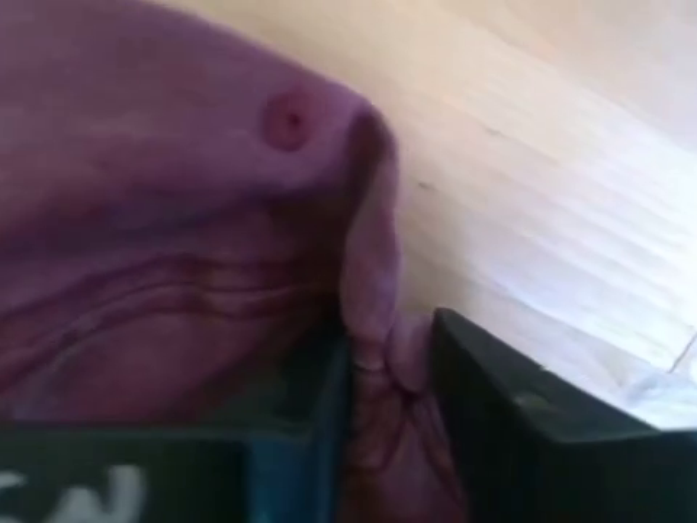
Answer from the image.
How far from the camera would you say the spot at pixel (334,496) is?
85 mm
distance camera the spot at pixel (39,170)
80 mm
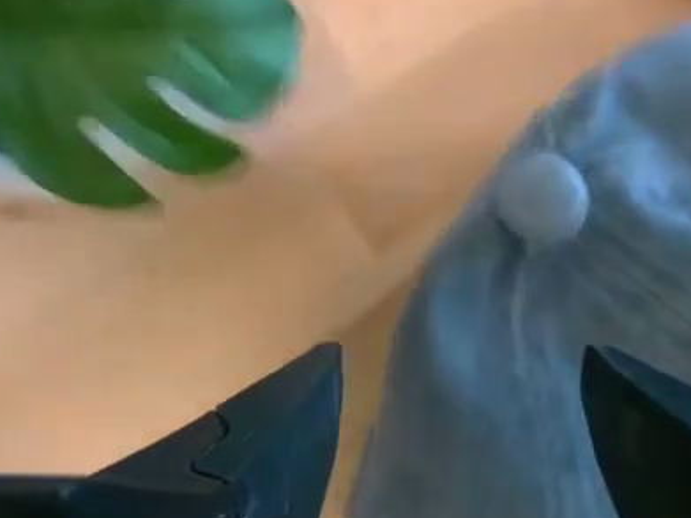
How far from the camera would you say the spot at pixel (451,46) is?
201 mm
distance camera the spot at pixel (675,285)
109 mm
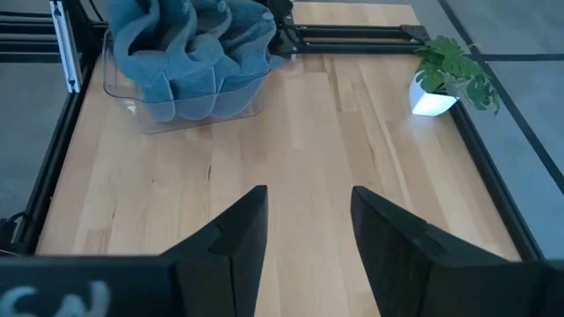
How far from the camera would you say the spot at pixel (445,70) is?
475 mm
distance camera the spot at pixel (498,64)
2043 mm
